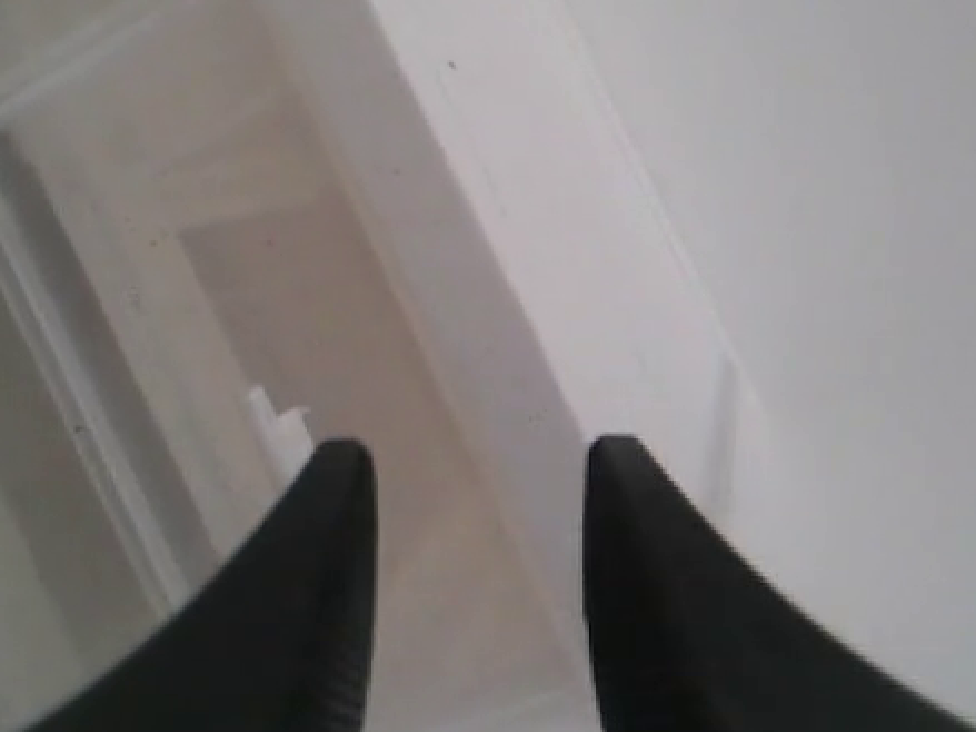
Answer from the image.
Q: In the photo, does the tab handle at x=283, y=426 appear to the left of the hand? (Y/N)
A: Y
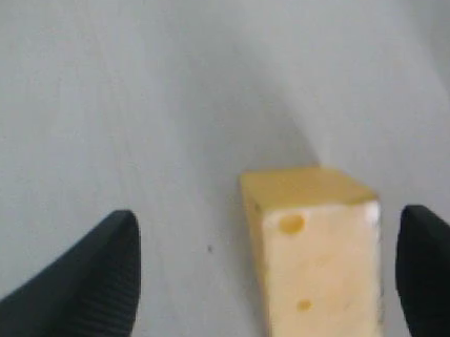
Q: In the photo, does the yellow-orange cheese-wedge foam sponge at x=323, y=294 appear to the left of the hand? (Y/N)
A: N
